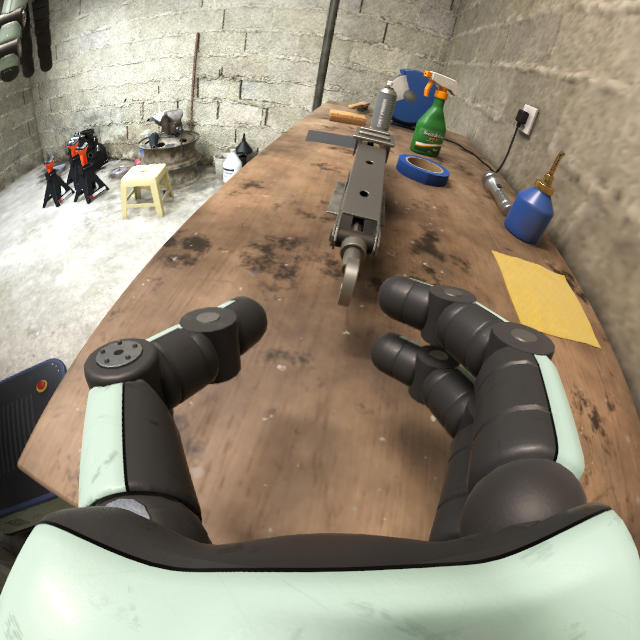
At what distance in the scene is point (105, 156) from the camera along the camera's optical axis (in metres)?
2.462

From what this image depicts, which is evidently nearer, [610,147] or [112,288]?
[610,147]

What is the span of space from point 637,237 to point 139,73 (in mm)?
3356

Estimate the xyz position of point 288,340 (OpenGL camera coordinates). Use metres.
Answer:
(-0.026, -0.017, -0.257)

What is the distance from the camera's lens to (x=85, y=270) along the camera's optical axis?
1466mm

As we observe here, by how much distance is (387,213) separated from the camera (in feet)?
1.435

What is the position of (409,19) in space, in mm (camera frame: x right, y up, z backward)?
(623, 2093, -1446)

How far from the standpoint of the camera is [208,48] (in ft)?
5.796

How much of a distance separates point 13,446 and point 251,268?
100.5cm

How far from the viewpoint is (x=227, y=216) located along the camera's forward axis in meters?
0.371

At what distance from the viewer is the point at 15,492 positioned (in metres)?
0.505

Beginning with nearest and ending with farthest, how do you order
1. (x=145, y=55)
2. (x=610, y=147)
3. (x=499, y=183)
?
(x=610, y=147) → (x=499, y=183) → (x=145, y=55)

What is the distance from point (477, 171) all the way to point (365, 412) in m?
0.808

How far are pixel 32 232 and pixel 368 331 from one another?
2.687 m

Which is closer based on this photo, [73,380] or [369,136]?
[73,380]

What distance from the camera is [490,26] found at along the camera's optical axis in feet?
2.723

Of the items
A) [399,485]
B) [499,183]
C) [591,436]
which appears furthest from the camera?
[499,183]

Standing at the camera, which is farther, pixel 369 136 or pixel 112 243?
pixel 112 243

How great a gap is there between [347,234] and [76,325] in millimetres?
1535

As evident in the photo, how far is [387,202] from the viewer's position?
0.464 m

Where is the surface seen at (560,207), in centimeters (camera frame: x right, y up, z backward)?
(51.0, 23.9, -51.0)

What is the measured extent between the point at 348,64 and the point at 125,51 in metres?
2.020

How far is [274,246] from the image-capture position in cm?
34.0
